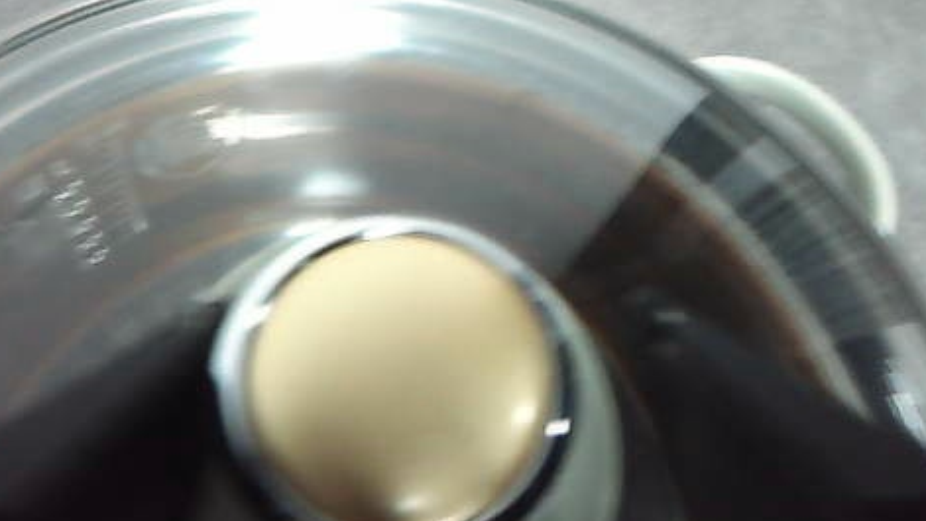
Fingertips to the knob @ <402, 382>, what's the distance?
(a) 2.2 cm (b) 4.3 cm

(a) 2.2 cm

